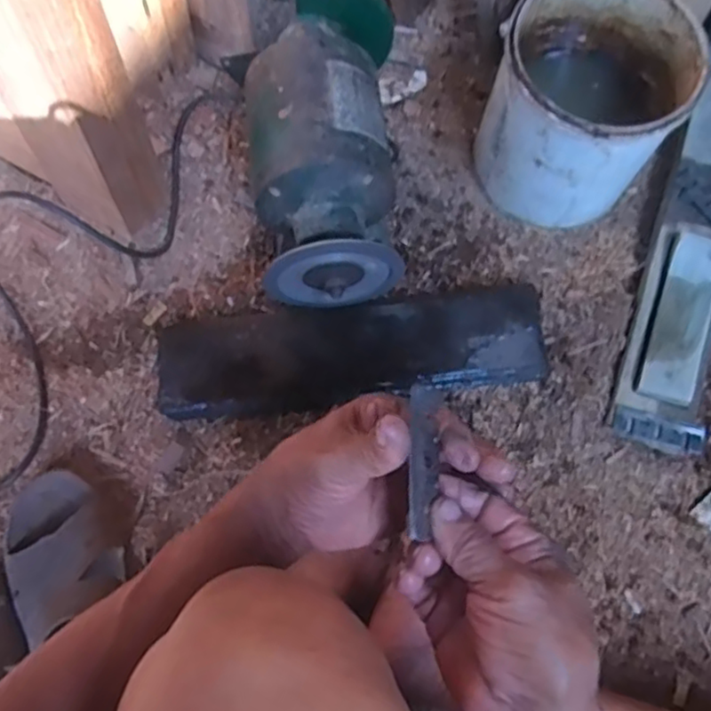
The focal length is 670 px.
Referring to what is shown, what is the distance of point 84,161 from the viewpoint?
2.087 ft

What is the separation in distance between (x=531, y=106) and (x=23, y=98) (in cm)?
45.1

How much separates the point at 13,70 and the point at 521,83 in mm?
433

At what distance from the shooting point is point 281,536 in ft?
1.319

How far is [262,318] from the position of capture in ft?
2.221

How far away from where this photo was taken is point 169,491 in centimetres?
66.6

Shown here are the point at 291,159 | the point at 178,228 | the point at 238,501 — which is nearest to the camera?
the point at 238,501

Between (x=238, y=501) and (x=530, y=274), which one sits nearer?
(x=238, y=501)

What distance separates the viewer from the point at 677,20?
0.622 meters

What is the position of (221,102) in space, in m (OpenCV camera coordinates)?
(-0.160, -0.302, 0.800)

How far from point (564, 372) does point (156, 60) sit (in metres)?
0.568

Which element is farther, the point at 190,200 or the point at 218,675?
the point at 190,200

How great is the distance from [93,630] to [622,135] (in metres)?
0.546

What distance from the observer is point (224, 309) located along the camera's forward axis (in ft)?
2.309

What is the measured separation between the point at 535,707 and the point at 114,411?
1.701ft

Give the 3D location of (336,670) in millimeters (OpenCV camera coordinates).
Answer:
(-6, 105, 223)

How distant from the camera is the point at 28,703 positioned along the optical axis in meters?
0.360

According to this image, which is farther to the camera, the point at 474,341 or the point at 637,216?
the point at 637,216

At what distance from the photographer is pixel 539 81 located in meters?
0.710

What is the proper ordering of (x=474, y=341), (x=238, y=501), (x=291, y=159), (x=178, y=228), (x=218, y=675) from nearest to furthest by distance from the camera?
(x=218, y=675)
(x=238, y=501)
(x=291, y=159)
(x=474, y=341)
(x=178, y=228)

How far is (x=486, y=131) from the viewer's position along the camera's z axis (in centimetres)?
69.4

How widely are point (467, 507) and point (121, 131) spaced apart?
0.482 meters

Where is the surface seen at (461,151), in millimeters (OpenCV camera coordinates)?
(122, -234, 770)
